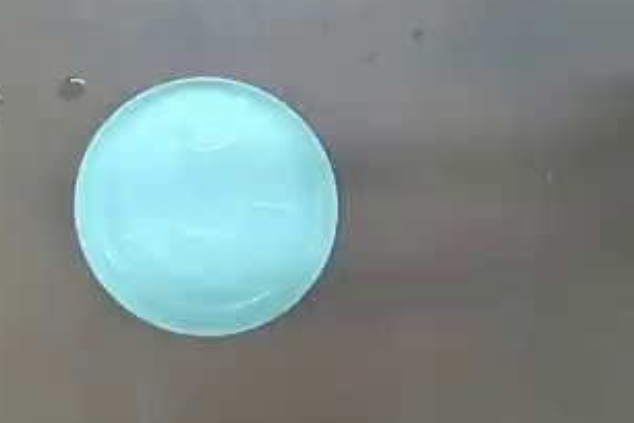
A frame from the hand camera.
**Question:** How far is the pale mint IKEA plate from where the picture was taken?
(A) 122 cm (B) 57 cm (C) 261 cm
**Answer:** B

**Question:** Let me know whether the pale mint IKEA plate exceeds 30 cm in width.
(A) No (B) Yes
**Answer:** A

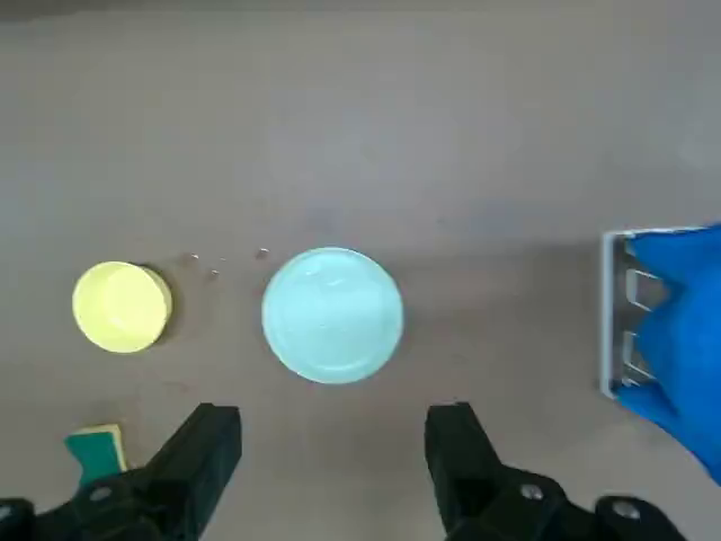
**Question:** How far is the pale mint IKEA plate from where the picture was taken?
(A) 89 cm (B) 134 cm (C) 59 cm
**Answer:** C

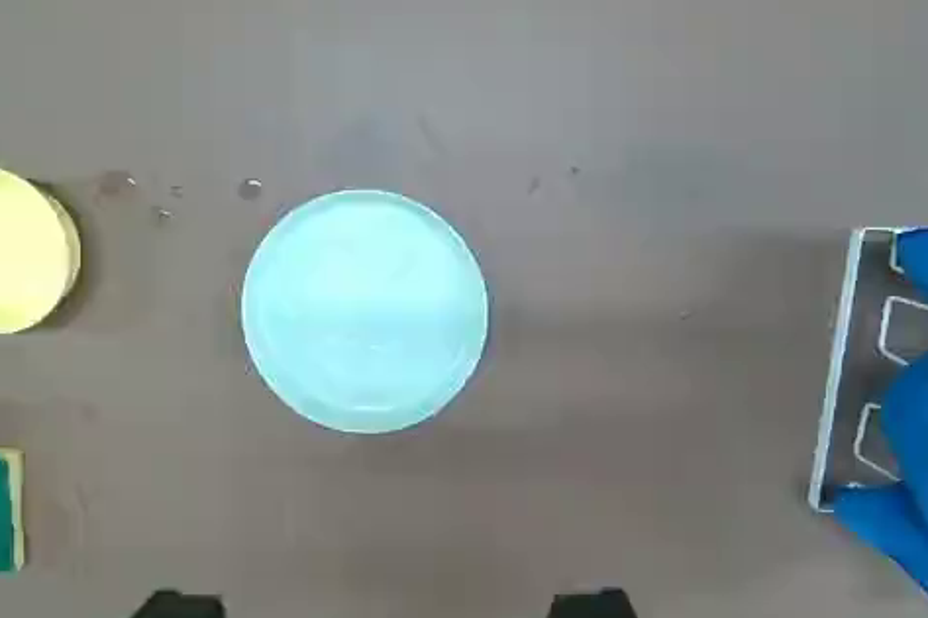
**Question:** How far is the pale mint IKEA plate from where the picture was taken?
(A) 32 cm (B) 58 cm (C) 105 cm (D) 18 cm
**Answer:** B

